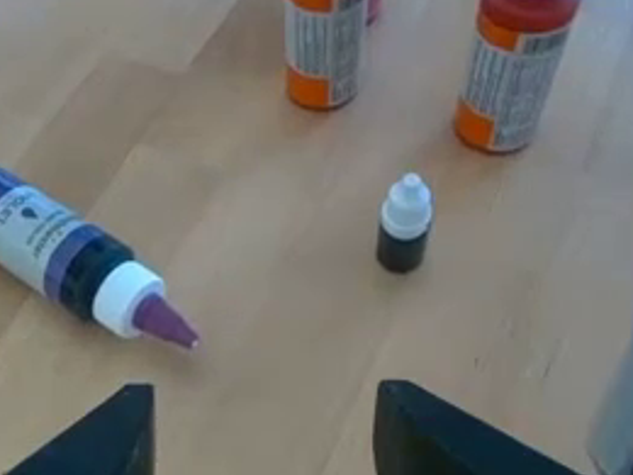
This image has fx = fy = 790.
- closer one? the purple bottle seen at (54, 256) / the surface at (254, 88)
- The purple bottle seen at (54, 256)
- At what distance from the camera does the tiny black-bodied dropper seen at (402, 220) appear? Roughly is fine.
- 31 cm
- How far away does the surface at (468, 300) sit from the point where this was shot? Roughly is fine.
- 33 cm
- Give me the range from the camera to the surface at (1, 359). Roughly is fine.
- 30 cm
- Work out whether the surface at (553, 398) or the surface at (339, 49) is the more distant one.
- The surface at (339, 49)
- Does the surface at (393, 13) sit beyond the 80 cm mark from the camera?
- No
